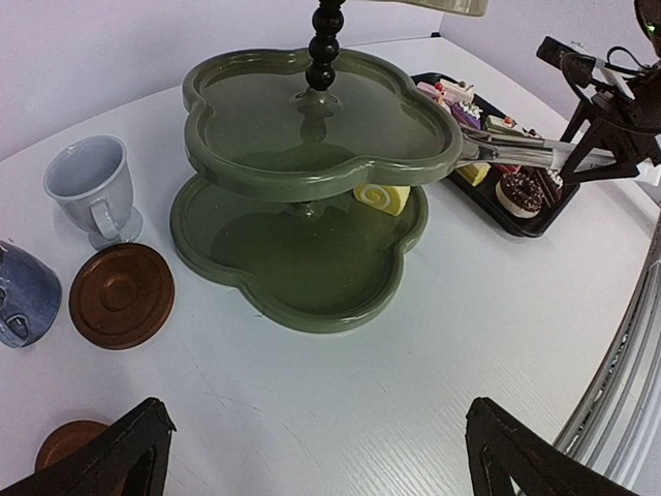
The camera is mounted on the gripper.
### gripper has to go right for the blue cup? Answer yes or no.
No.

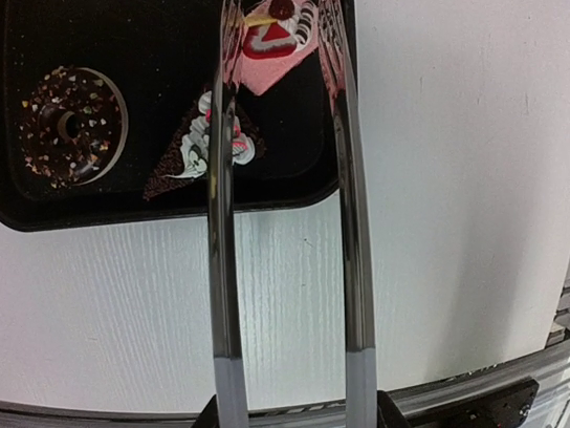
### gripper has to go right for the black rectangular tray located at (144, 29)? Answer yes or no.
No.

